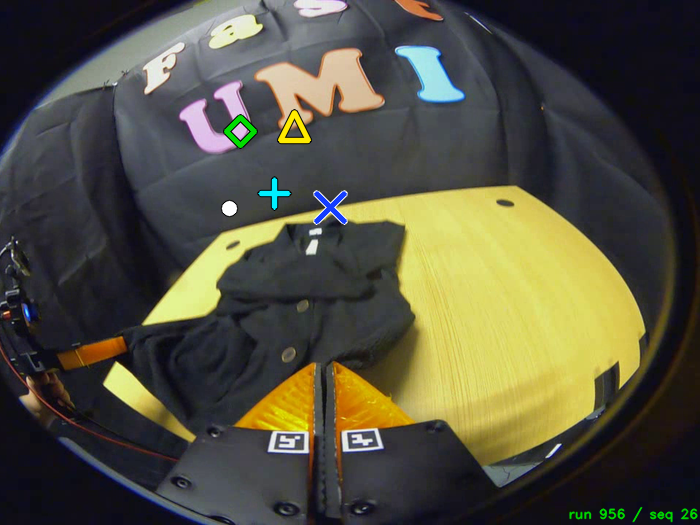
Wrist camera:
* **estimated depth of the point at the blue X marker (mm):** 830
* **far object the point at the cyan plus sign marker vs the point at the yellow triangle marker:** point at the cyan plus sign marker
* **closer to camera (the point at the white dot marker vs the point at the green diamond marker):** point at the green diamond marker
